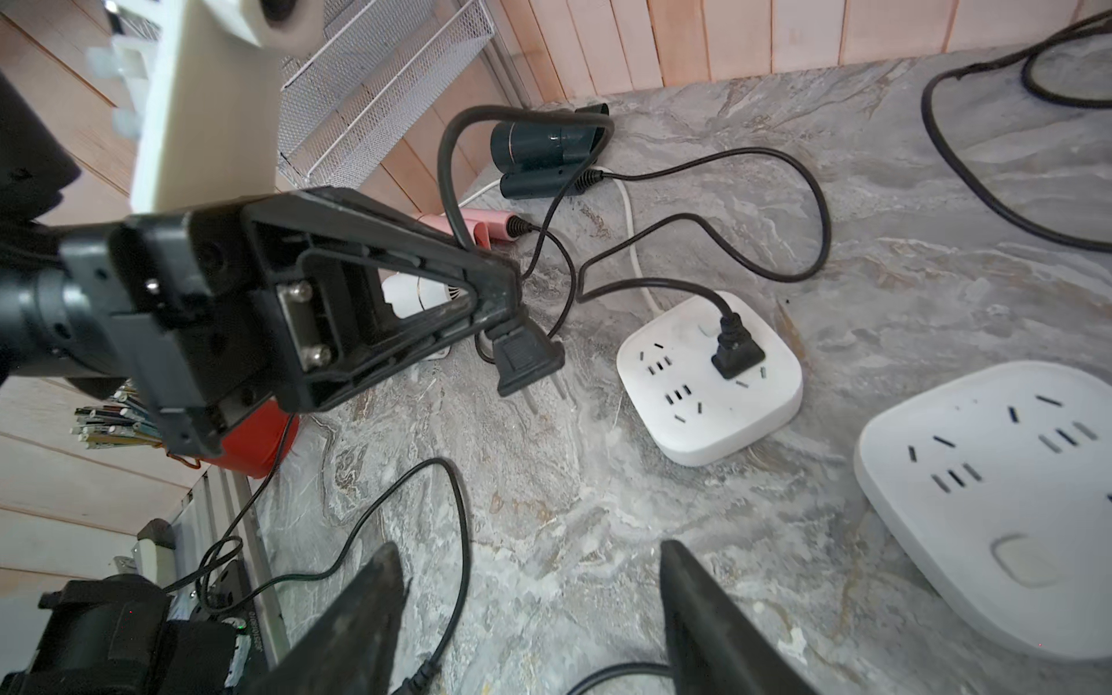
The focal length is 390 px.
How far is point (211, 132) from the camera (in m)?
0.12
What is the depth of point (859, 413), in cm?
22.7
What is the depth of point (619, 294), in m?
0.36
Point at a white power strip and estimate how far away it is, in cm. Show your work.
Pixel: (709, 380)
Endpoints: (650, 434), (764, 321)
Size in pixels = sqrt((764 - 650)^2 + (434 - 321)^2) = 161 px
Actual size: about 10.1 cm
Depth = focal length * actual size / size in pixels = 390 * 10.1 / 161 = 24.5 cm
